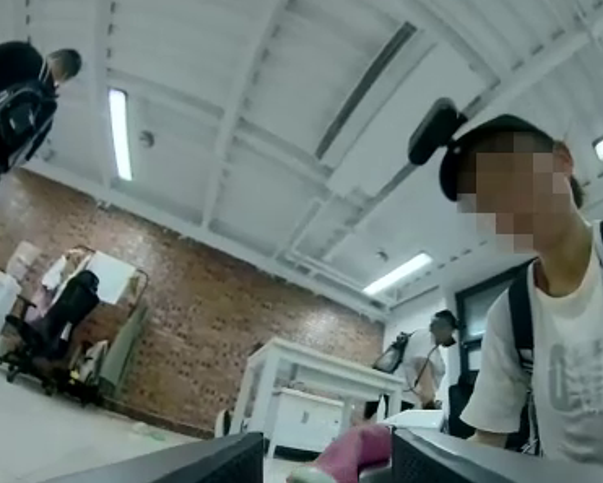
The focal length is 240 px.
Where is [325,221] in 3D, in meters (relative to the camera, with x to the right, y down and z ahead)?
(0.322, -0.266, 3.329)

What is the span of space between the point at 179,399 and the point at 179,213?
261.4 cm

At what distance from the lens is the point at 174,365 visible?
8.183ft

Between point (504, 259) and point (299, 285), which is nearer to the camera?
point (504, 259)

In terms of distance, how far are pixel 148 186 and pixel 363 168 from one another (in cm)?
310.8

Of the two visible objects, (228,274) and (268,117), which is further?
(228,274)

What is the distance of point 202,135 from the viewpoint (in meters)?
2.80

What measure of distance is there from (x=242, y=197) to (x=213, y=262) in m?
0.99

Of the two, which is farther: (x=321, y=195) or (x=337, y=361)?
(x=321, y=195)

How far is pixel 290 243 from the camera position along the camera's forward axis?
3.66 metres

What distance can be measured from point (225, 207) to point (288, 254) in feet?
3.72

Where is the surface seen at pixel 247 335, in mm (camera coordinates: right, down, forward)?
(-734, 1216, 3052)

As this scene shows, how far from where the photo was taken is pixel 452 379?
2.47 metres

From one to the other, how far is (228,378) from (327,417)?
1319 mm

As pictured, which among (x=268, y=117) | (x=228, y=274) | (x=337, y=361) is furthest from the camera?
(x=228, y=274)

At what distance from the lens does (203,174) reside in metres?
3.20

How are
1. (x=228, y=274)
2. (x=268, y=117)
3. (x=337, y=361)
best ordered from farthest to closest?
(x=228, y=274), (x=268, y=117), (x=337, y=361)

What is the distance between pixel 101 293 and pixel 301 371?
2478mm

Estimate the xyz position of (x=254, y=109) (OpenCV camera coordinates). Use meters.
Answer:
(-0.482, -1.346, 2.484)

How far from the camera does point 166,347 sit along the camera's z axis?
2.57m

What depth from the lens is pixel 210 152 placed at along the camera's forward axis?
2940 mm

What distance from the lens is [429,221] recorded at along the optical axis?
284.4 cm

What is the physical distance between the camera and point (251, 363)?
134.6 cm
